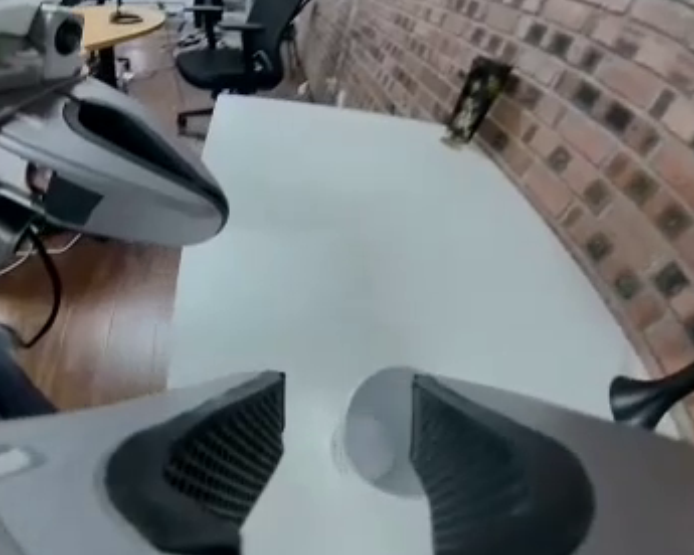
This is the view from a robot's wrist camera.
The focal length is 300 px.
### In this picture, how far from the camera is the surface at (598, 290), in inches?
17.2 in.

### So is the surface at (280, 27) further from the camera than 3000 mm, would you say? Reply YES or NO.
NO.

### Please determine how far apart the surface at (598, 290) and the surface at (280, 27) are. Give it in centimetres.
173.1 cm.

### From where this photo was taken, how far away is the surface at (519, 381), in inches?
12.2 in.

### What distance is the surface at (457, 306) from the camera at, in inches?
13.9 in.

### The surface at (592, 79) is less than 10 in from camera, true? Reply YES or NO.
NO.

